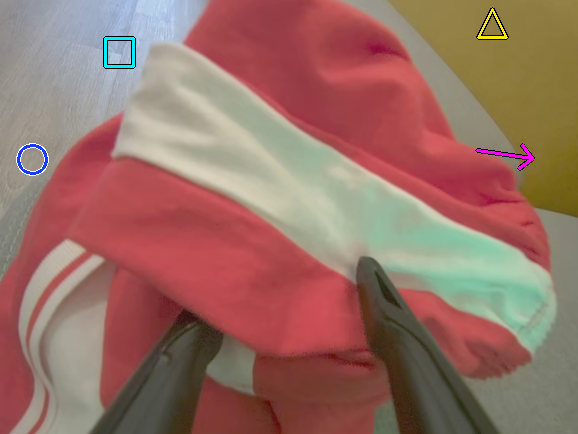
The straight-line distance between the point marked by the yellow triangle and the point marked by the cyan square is 106.9 centimetres.
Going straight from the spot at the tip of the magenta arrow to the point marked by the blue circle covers 104.0 centimetres.
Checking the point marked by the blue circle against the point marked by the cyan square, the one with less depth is the point marked by the blue circle.
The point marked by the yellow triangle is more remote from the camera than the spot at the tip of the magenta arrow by 14.0 centimetres.
